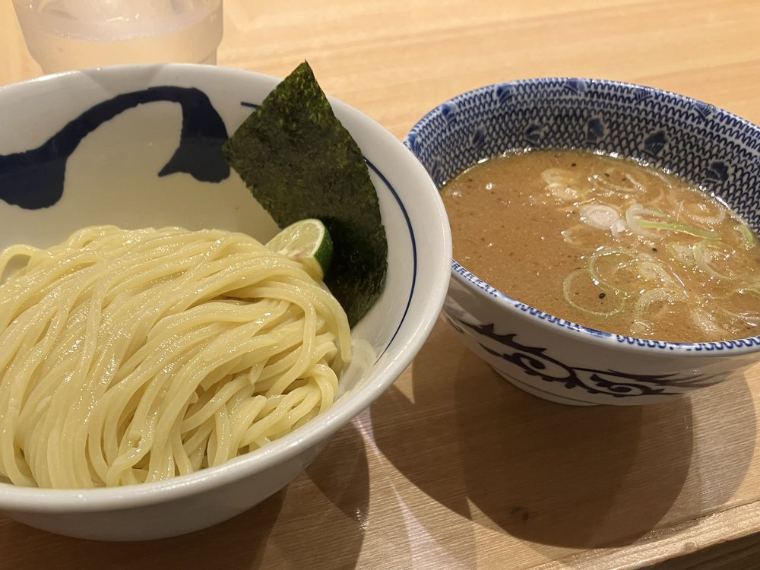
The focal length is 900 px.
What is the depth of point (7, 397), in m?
0.294
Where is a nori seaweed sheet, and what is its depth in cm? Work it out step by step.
Position in the image: (315, 182)
Edges: (269, 93), (375, 299)
Apparent span = √((375 − 269)² + (299 − 93)²) = 232 px
True span ≈ 8.6 cm
Depth = focal length × true span ÷ apparent span = 900 × 8.6 ÷ 232 = 33.4 cm
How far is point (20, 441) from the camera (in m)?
0.293
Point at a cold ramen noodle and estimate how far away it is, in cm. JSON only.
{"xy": [140, 355], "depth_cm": 30.0}
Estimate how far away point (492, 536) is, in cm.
30.8
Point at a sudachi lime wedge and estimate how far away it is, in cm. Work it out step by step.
Position in the image: (305, 245)
Edges: (280, 231), (330, 261)
Apparent span = √((330 − 280)² + (261 − 231)²) = 58 px
True span ≈ 2.2 cm
Depth = focal length × true span ÷ apparent span = 900 × 2.2 ÷ 58 = 34.1 cm
